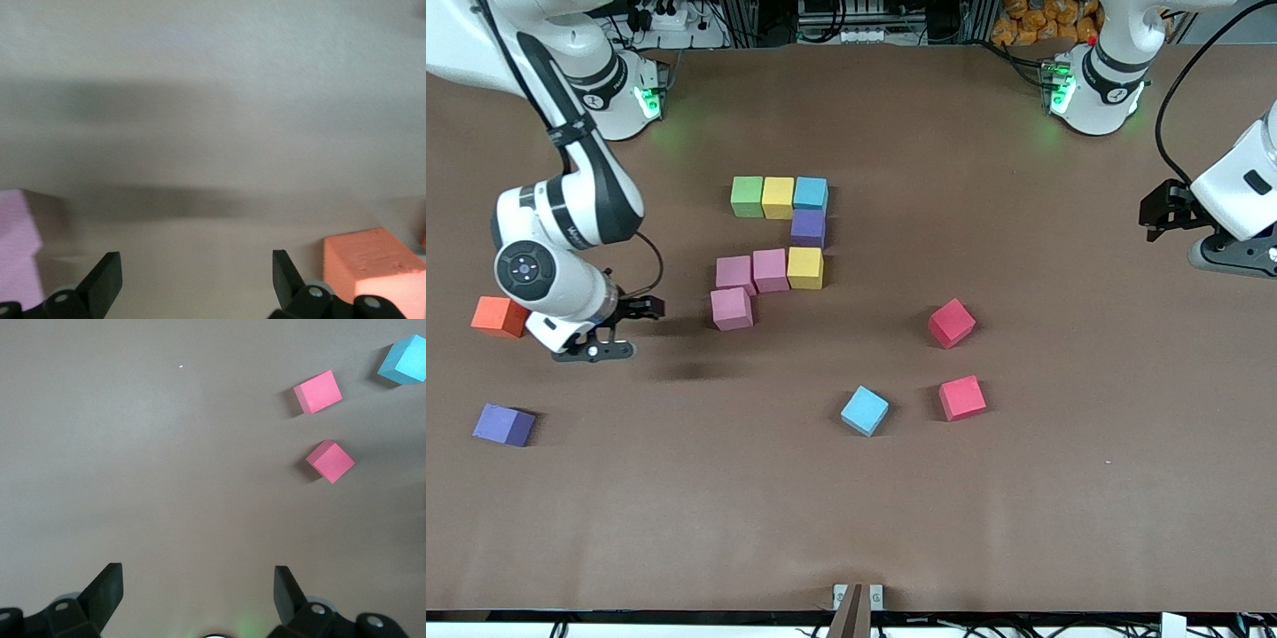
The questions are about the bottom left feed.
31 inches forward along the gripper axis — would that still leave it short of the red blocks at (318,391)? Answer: nope
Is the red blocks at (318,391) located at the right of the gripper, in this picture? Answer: yep
